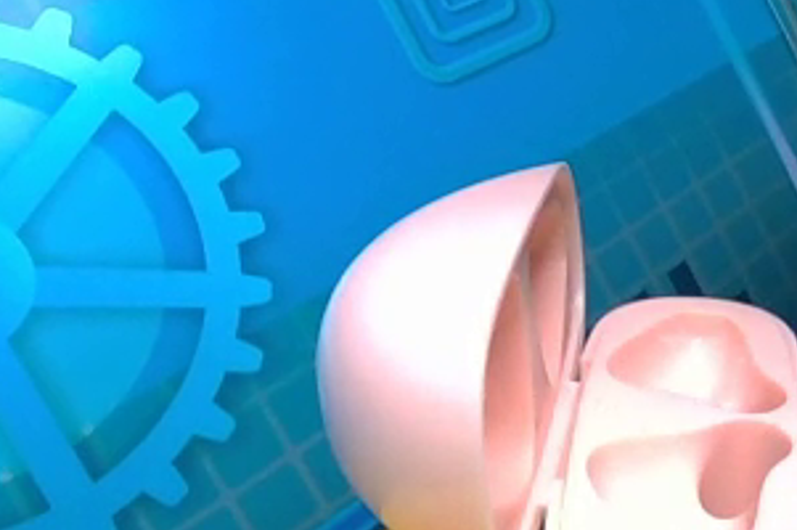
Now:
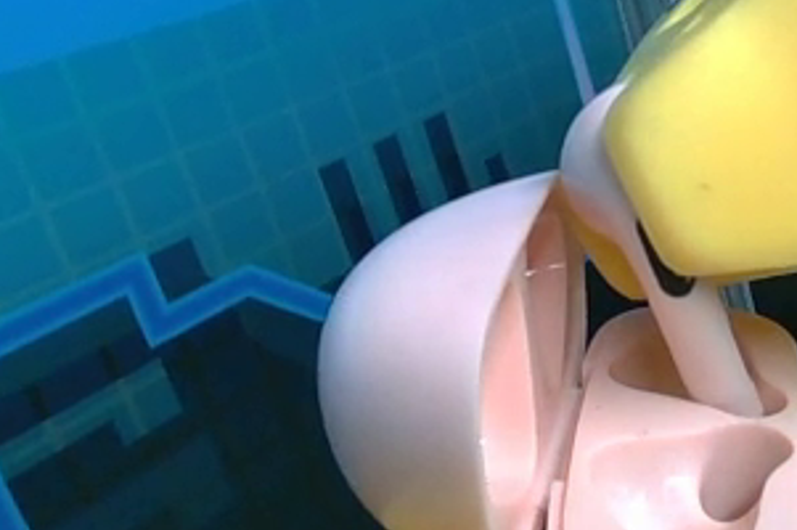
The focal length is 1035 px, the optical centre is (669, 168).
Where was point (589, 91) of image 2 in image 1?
out of view
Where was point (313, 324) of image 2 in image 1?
hidden
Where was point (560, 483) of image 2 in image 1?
moved
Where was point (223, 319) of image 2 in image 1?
hidden
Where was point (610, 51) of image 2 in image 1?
out of view
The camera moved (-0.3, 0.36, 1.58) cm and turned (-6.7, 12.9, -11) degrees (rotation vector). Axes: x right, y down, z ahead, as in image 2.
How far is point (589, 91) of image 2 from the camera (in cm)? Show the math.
In image 1: out of view, so can't triangulate
Estimated depth ≈ 81.2 cm
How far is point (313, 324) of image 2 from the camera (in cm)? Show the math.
In image 1: hidden, so can't triangulate
Estimated depth ≈ 62.0 cm
